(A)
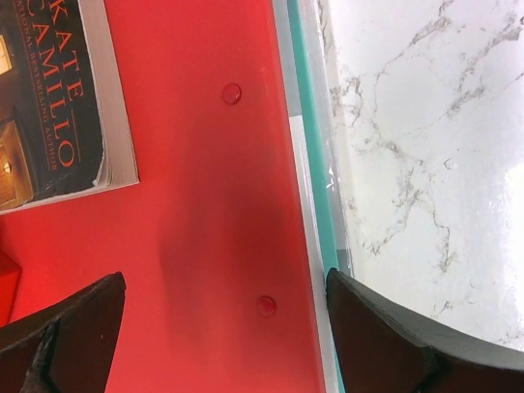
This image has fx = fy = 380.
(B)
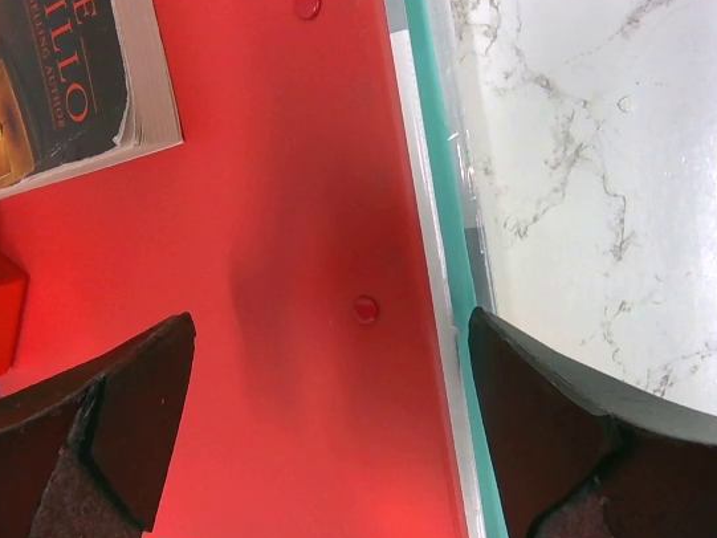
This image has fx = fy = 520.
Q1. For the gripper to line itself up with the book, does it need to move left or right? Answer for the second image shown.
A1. left

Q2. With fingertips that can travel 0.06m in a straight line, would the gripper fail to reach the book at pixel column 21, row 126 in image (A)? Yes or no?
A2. yes

